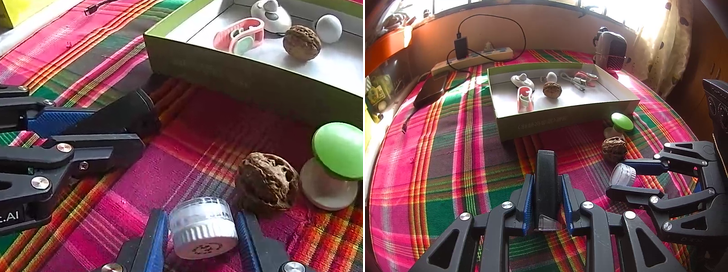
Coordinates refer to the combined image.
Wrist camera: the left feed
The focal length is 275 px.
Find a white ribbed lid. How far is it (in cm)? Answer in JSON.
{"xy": [203, 228], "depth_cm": 10.3}
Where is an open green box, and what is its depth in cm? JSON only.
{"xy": [183, 51], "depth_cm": 17.1}
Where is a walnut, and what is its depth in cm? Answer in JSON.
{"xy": [266, 184], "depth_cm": 11.2}
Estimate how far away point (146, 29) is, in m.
0.261
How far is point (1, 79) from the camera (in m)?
0.248
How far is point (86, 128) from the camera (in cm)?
14.5
